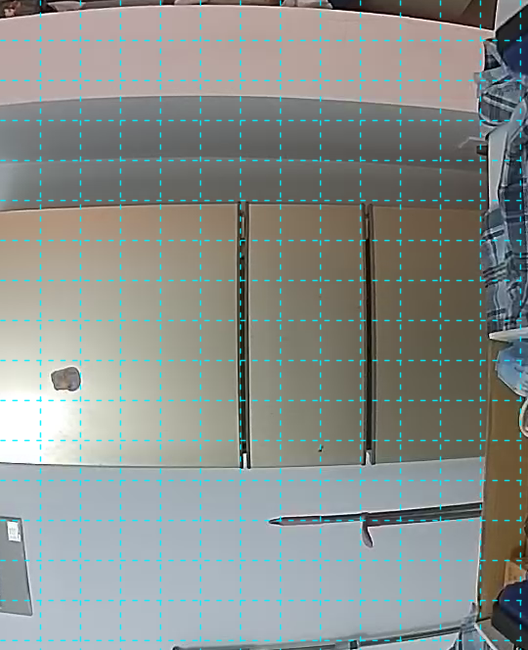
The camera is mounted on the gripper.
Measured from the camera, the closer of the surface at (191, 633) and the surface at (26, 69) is the surface at (26, 69).
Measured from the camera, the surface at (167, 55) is 4.1 feet away.
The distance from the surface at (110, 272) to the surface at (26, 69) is 1.8 feet.
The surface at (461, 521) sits 5.6 feet from the camera.
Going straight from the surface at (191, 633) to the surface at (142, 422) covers 3.0 feet.
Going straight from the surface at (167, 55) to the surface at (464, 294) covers 2.8 feet.
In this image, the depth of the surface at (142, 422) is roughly 3.8 feet.
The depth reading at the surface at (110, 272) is 3.9 feet.
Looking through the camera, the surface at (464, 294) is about 3.9 feet away.
